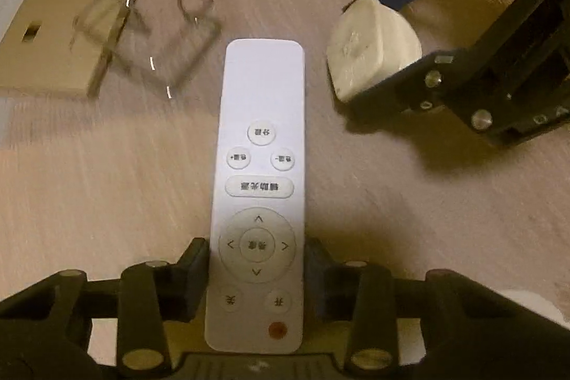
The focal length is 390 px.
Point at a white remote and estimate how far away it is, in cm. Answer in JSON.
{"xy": [255, 287], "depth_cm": 14.7}
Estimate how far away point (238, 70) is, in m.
0.193
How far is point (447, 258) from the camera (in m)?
0.165
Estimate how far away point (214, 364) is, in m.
0.060
